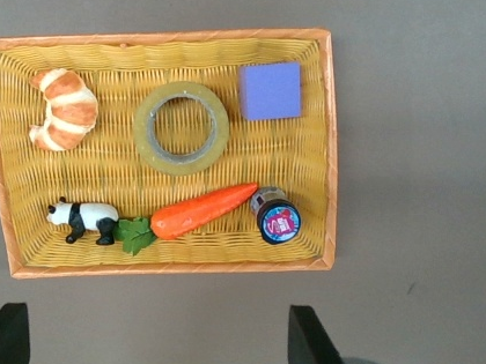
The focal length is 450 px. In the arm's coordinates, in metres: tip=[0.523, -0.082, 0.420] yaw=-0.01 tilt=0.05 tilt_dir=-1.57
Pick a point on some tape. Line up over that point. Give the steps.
Tape: pixel (176, 164)
Where the gripper would land: (177, 171)
Error right in the image: about -0.002 m
Error up in the image: about 0.008 m
Image right, in the arm's axes = (cos(yaw), sin(yaw)) = (cos(-0.01), sin(-0.01)) = (1.000, -0.010)
Image up, in the arm's axes = (-sin(yaw), cos(yaw)) = (0.010, 1.000)
Move = error right * image right + error up * image up = -0.002 * (1.000, -0.010) + 0.008 * (0.010, 1.000) = (-0.002, 0.008) m
Goal = tip + move = (0.523, -0.082) + (-0.002, 0.008) = (0.521, -0.074) m
Length of the move = sqrt((-0.002)^2 + 0.008^2) = 0.008 m
Lined up before moving (within 0.02 m)? 0.008 < 0.02, so yes
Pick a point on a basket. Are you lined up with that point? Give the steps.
Basket: pixel (289, 155)
Where the gripper would land: (177, 171)
Error right in the image: about 0.142 m
Error up in the image: about 0.010 m
Image right, in the arm's axes = (cos(yaw), sin(yaw)) = (cos(-0.01), sin(-0.01)) = (1.000, -0.010)
Image up, in the arm's axes = (-sin(yaw), cos(yaw)) = (0.010, 1.000)
Move = error right * image right + error up * image up = 0.142 * (1.000, -0.010) + 0.010 * (0.010, 1.000) = (0.142, 0.009) m
Goal = tip + move = (0.523, -0.082) + (0.142, 0.009) = (0.665, -0.073) m
Length of the move = sqrt(0.142^2 + 0.009^2) = 0.142 m
Lined up (within 0.02 m)? 0.142 >= 0.02, so no
